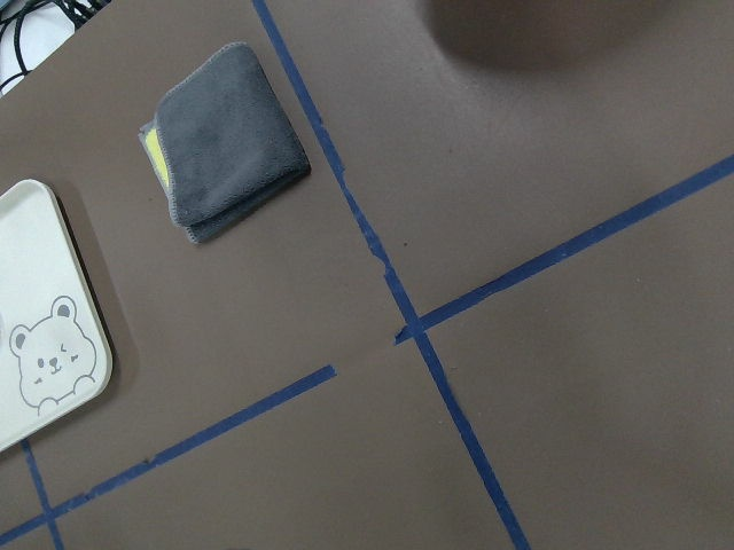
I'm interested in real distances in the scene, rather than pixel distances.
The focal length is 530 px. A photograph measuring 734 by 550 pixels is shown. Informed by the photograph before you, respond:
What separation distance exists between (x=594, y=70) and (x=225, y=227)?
0.300 metres

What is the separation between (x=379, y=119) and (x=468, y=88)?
69mm

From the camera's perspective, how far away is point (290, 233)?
1.381ft

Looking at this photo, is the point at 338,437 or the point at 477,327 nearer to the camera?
the point at 477,327

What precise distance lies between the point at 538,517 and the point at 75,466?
1.326ft

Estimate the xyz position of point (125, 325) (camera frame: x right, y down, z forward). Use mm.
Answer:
(-216, 47, 473)

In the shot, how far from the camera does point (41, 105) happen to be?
52.3cm

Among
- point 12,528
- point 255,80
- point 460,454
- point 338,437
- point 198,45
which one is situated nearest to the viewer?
point 460,454

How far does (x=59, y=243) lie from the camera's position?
1.642 feet

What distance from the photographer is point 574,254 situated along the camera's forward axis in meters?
0.349

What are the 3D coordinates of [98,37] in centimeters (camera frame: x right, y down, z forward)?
(-25.7, -22.5, 50.3)

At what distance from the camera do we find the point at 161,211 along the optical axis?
0.466 m

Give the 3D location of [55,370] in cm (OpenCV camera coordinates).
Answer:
(-29.2, 9.1, 49.5)

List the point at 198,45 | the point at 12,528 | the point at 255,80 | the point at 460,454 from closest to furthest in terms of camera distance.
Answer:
the point at 460,454 → the point at 255,80 → the point at 198,45 → the point at 12,528

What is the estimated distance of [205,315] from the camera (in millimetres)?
444

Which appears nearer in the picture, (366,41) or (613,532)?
(613,532)

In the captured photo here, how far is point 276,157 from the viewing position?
409 millimetres

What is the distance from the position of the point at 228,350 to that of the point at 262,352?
31mm

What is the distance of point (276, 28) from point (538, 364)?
1.095ft

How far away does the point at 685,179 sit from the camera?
0.330m

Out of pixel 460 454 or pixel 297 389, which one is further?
pixel 297 389

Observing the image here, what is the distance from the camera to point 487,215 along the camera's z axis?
369 mm

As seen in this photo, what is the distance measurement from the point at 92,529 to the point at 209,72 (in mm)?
415
